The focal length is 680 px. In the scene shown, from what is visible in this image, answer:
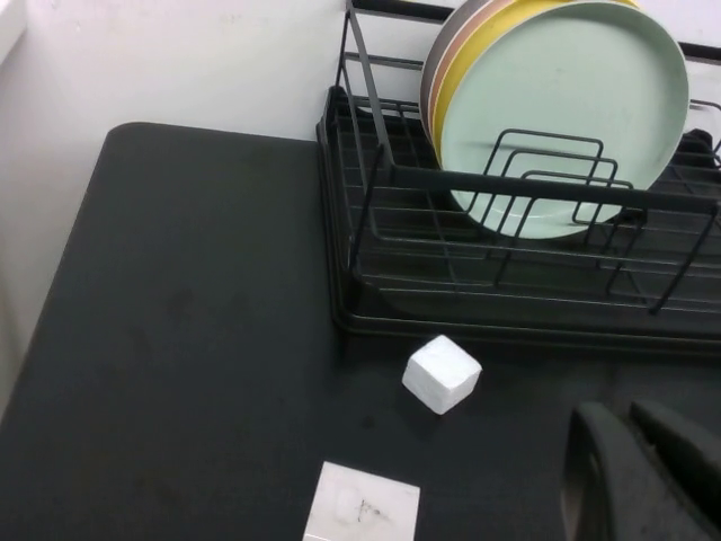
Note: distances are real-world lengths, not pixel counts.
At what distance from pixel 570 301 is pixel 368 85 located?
0.738 ft

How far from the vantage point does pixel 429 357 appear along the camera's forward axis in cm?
44.7

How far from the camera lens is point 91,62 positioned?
2.138ft

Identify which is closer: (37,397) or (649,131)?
(37,397)

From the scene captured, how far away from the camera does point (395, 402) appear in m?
0.45

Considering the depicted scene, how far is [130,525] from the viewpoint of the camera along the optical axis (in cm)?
35.0

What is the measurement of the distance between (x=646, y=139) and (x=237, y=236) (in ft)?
1.16

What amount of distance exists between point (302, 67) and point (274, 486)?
17.28 inches

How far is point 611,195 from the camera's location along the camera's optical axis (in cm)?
44.8

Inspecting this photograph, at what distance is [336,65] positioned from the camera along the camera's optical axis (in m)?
0.68

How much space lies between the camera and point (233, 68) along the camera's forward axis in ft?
2.20

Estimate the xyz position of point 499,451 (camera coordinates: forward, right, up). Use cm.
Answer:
(43.1, 9.0, -10.8)

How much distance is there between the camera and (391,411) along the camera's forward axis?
439mm

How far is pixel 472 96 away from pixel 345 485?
0.33 m

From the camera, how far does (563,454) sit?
17.26 inches

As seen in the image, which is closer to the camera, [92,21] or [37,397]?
[37,397]

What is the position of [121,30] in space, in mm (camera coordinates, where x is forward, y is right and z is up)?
(635, -218, 231)

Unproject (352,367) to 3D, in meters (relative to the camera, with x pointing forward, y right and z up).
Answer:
(0.462, -0.003, -0.059)

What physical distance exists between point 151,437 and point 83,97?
0.42 meters

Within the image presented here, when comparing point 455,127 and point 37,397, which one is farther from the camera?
point 455,127

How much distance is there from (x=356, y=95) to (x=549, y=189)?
0.32 m
